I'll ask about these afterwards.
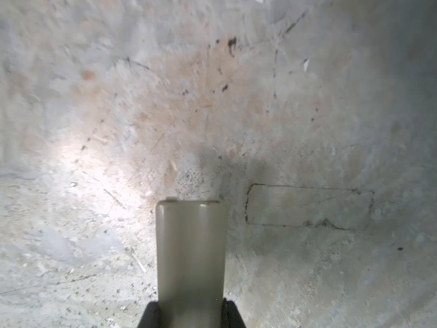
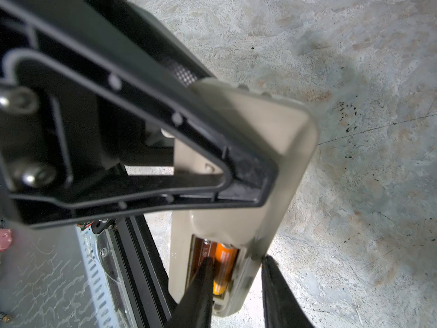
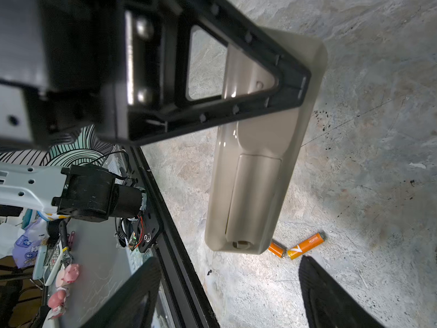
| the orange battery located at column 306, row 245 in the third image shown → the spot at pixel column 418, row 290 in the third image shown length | 9 centimetres. |
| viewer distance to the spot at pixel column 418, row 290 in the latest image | 15 centimetres. |
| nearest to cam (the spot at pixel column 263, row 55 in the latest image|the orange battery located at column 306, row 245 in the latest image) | The spot at pixel column 263, row 55 in the latest image. |
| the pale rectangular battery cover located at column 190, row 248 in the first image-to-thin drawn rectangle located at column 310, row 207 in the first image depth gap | 3 centimetres. |
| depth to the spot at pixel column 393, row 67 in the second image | 16 centimetres. |
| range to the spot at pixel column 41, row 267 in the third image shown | 63 centimetres. |
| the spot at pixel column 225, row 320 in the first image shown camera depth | 8 centimetres. |
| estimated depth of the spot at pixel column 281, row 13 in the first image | 9 centimetres. |
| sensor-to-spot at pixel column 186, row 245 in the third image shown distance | 32 centimetres. |
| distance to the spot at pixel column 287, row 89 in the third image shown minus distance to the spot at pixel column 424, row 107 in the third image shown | -10 centimetres. |
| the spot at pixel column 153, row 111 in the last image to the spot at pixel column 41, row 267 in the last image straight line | 85 centimetres. |
